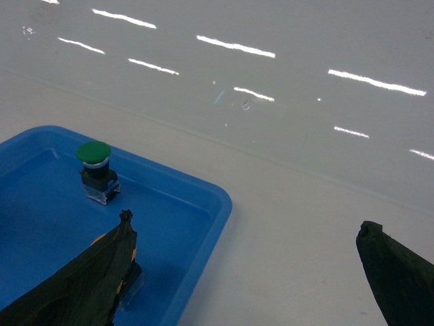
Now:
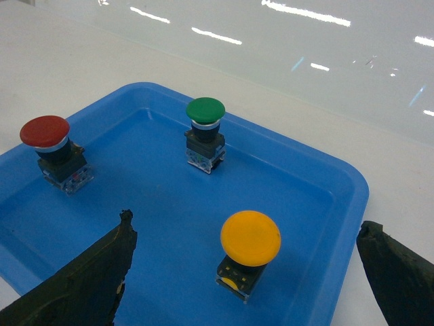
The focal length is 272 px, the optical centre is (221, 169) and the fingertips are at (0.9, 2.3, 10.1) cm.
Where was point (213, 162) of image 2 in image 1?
[108, 194]
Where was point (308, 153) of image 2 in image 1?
[188, 181]
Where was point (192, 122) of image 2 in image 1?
[83, 163]
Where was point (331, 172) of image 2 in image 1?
[206, 194]
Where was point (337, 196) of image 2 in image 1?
[212, 213]
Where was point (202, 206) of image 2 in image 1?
[96, 234]
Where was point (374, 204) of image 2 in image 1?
[244, 217]
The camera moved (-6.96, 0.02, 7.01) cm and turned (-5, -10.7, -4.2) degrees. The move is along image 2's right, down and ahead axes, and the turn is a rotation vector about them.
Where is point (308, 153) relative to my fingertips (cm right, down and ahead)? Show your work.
Match in image 1: (188, 181)
Lens distortion: small
Corrected for the turn = (188, 181) rotated by (5, 10.7, 4.2) degrees = (239, 157)
Parallax in x = 239 - 308 = -69 px
Pixels from centre = 239 - 221 = 18 px
Depth = (focal length * move right - pixels from centre * move ahead) / parallax = (272 * (-6.96) - 18 * 7.01) / (-69) = (-1893.12 - 126.18) / (-69) = -2019.3 / (-69) = 29.3 cm
Right of the camera = (x - centre x) * depth / focal length = (308 - 221) * 29.3 / 272 = 9.4 cm
Down from the camera = (y - centre y) * depth / focal length = (153 - 169) * 29.3 / 272 = -1.7 cm
From the fingertips = (right, down, depth) - fingertips = (9.4, -1.7, 29.3) - (0.9, 2.3, 10.1) = (8.5, -4.0, 19.2) cm
If I closed now, would that point be between the fingertips? no
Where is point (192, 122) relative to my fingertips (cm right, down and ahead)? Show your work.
Match in image 1: (83, 163)
Lens distortion: small
Corrected for the turn = (83, 163) rotated by (5, 10.7, 4.2) degrees = (143, 133)
Parallax in x = 143 - 192 = -49 px
Pixels from centre = 143 - 221 = -78 px
Depth = (focal length * move right - pixels from centre * move ahead) / parallax = (272 * (-6.96) - (-78) * 7.01) / (-49) = (-1893.12 - (-546.78)) / (-49) = -1346.34 / (-49) = 27.5 cm
Right of the camera = (x - centre x) * depth / focal length = (192 - 221) * 27.5 / 272 = -2.9 cm
Down from the camera = (y - centre y) * depth / focal length = (122 - 169) * 27.5 / 272 = -4.8 cm
From the fingertips = (right, down, depth) - fingertips = (-2.9, -4.8, 27.5) - (0.9, 2.3, 10.1) = (-3.8, -7.1, 17.4) cm
If I closed now, would that point be between the fingertips? no
